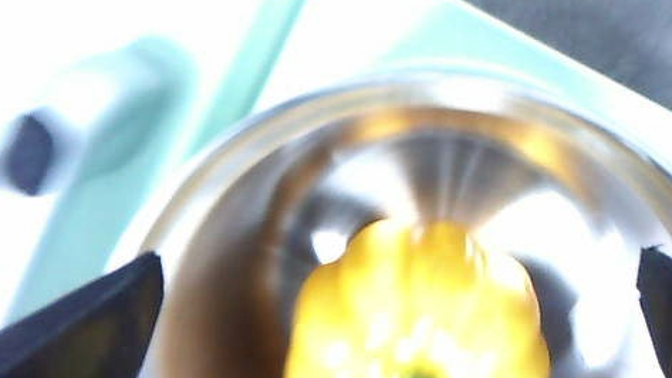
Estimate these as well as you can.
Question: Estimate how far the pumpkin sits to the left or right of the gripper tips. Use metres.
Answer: Right: 0.004 meters

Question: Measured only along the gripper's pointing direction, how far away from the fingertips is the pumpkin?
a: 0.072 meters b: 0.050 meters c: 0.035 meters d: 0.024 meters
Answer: c

